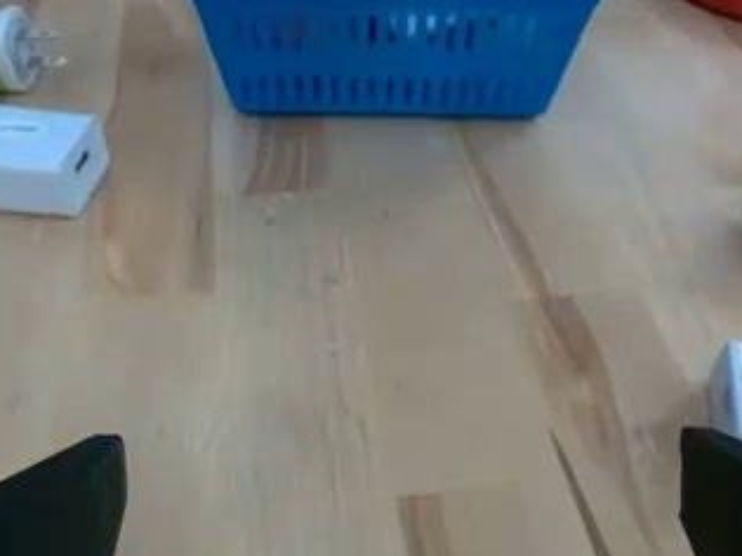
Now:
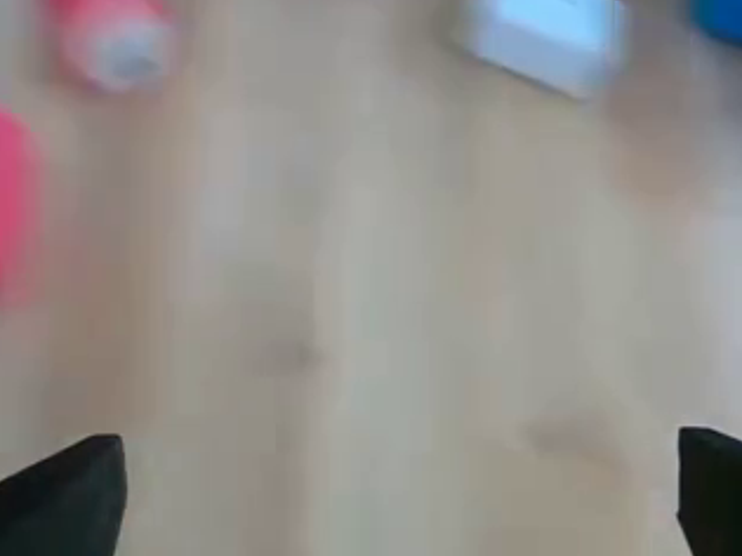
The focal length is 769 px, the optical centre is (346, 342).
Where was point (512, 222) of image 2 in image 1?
out of view
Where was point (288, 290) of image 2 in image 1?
out of view
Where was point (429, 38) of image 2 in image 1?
out of view
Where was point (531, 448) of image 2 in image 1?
out of view
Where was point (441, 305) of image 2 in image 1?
out of view
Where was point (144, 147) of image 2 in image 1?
out of view
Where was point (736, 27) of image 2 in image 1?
[259, 104]
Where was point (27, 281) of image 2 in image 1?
out of view
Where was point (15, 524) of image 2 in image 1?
on the gripper
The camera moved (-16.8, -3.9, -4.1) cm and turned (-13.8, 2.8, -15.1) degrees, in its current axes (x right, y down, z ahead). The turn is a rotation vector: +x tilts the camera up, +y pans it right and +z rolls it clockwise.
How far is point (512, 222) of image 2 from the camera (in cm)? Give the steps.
Same point in image 1: out of view, so can't triangulate
Estimated depth ≈ 24.6 cm
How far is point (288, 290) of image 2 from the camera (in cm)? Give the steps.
Same point in image 1: out of view, so can't triangulate
Estimated depth ≈ 22.0 cm
